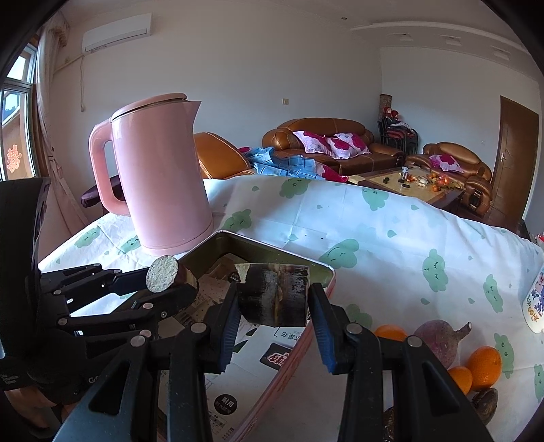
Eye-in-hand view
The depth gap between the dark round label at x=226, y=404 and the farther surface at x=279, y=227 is 0.20 metres.
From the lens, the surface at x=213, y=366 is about 0.06 metres away.
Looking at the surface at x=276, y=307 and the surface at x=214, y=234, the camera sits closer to the surface at x=276, y=307.
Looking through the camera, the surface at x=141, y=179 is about 0.23 metres away.
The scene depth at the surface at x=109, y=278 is 0.13 metres.
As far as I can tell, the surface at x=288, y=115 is 2.52 metres from the camera.
